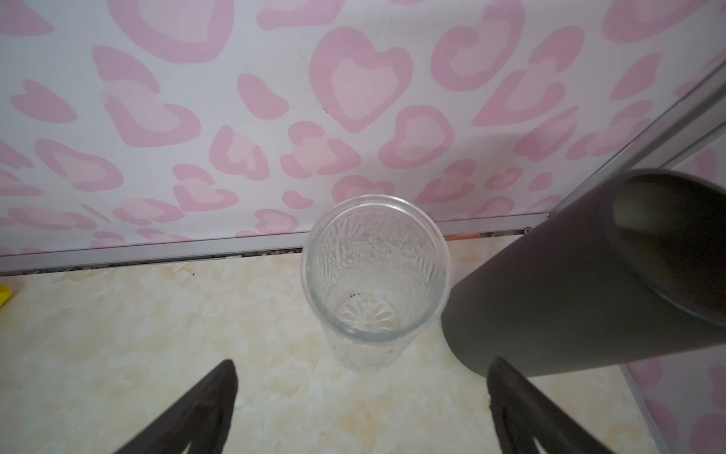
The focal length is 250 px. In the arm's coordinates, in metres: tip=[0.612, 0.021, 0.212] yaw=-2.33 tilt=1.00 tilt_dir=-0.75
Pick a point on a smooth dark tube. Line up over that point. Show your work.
Smooth dark tube: pixel (569, 299)
Going straight down, the gripper lands at: (360, 382)
Error right in the picture ≈ 0.105 m
Error up in the picture ≈ 0.030 m
Picture right, in the arm's axes = (cos(yaw), sin(yaw)) = (cos(-2.33), sin(-2.33)) = (-0.688, -0.725)
Picture up, in the arm's axes = (-sin(yaw), cos(yaw)) = (0.725, -0.688)
Move = error right × picture right + error up × picture up = 0.105 × (-0.688, -0.725) + 0.030 × (0.725, -0.688) = (-0.050, -0.097) m
Goal = tip + move = (0.612, 0.021) + (-0.050, -0.097) = (0.562, -0.076) m
Distance to move = √((-0.050)² + (-0.097)²) = 0.109 m
Lined up to begin with (within 0.02 m)? 0.109 ≥ 0.02, so no
